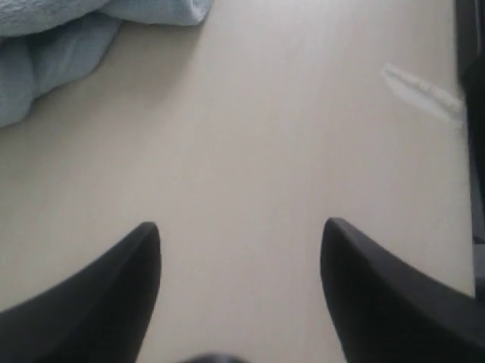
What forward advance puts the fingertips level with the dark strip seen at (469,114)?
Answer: 141 mm
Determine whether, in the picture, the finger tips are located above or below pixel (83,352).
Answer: above
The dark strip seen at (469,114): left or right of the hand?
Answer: right
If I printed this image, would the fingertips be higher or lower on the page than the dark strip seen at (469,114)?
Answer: lower
